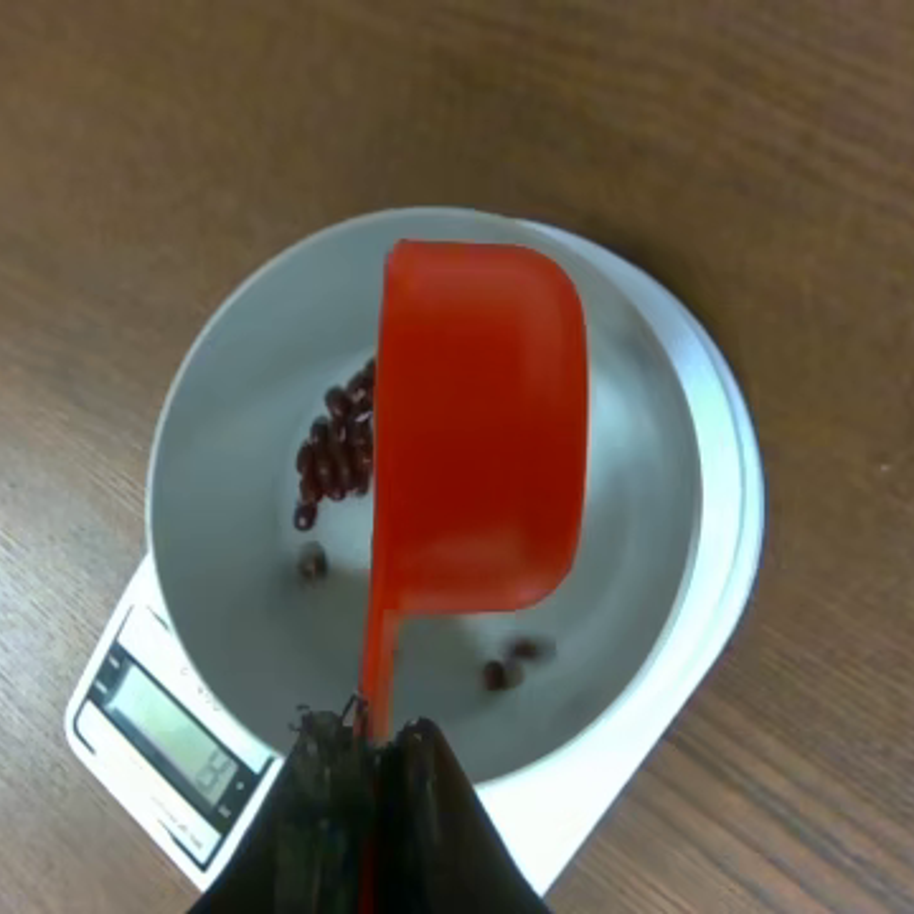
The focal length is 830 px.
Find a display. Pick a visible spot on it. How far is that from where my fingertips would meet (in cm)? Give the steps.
Where the fingertips would meet: pixel (384, 758), depth ≈ 9.5 cm
Display: pixel (143, 702), depth ≈ 26.3 cm
Forward = object depth - fingertip depth = 26.3 - 9.5 = 16.8 cm
Right of the fingertips ≈ -7.7 cm
Down from the fingertips ≈ 4.4 cm
Straight-line distance = √(forward² + right² + down²) = √(16.8² + (-7.7)² + 4.4²) = 19.0 cm
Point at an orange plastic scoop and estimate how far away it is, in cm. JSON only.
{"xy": [481, 344], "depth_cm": 10.0}
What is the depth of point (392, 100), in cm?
27.9
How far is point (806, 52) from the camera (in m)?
0.231
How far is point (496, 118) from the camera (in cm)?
26.4
